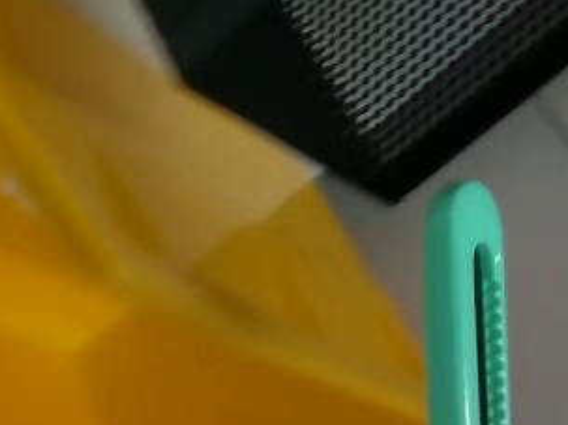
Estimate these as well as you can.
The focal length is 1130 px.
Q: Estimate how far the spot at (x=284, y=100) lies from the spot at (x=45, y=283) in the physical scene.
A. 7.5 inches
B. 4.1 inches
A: A.
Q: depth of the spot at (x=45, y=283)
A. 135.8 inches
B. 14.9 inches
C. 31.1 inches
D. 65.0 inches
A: B.
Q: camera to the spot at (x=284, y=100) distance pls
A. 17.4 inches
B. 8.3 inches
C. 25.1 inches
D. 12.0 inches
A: B.
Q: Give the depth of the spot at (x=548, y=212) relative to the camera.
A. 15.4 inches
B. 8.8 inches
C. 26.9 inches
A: A.
